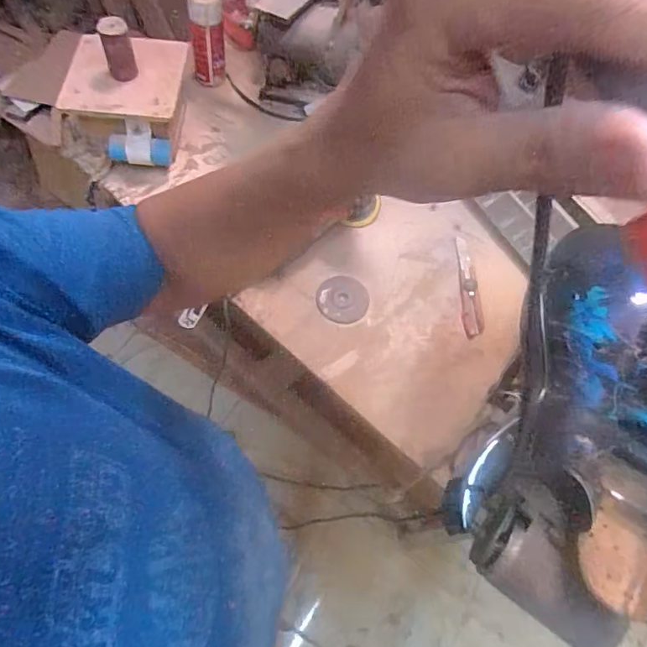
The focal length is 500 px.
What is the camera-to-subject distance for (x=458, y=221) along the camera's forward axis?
95.4 centimetres

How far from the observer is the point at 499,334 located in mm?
844

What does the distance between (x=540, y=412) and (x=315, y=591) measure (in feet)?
3.206

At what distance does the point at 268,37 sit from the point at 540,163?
79.5 centimetres

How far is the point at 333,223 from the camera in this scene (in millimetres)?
888

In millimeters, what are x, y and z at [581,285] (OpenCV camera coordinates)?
(258, -38, 519)

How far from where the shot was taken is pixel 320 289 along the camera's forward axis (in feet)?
2.820

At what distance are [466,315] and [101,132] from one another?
711 millimetres

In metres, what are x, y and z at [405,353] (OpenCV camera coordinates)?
(0.131, 0.048, 0.816)

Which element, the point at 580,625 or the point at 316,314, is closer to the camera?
the point at 580,625

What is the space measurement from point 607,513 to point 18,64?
1.952 metres

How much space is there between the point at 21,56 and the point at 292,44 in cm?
132.7

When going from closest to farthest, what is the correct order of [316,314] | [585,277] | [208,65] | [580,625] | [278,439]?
[580,625], [585,277], [316,314], [208,65], [278,439]

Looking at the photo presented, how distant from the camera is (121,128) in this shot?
863 millimetres

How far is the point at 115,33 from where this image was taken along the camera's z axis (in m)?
0.802

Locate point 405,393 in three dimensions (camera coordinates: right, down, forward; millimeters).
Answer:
(126, 108, 789)

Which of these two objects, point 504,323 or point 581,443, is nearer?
point 581,443

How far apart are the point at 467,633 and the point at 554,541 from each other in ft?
3.297

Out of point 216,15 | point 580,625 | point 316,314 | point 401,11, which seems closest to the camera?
point 401,11

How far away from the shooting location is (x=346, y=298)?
0.856 m

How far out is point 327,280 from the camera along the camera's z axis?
86.9cm

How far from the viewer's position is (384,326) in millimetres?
837
